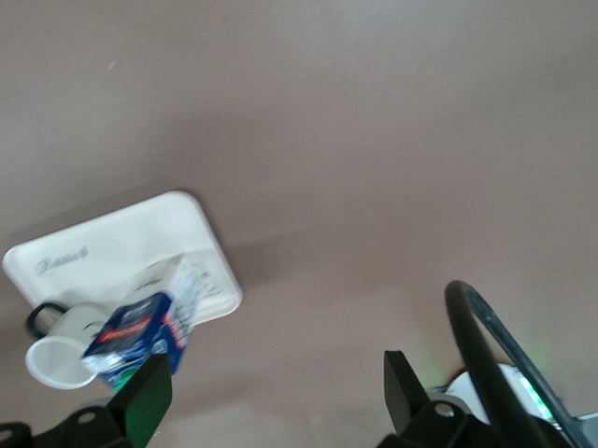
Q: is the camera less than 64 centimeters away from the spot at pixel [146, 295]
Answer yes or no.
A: Yes
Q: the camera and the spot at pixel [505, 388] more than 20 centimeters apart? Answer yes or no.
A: No
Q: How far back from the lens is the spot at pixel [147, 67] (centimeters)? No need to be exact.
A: I'd estimate 44 centimeters.
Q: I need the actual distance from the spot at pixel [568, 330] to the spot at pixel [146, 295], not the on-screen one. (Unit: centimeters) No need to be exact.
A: Around 73 centimeters.
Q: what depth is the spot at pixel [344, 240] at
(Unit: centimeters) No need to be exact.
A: 56 centimeters from the camera.
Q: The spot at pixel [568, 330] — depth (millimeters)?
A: The camera is 659 millimeters from the spot at pixel [568, 330].
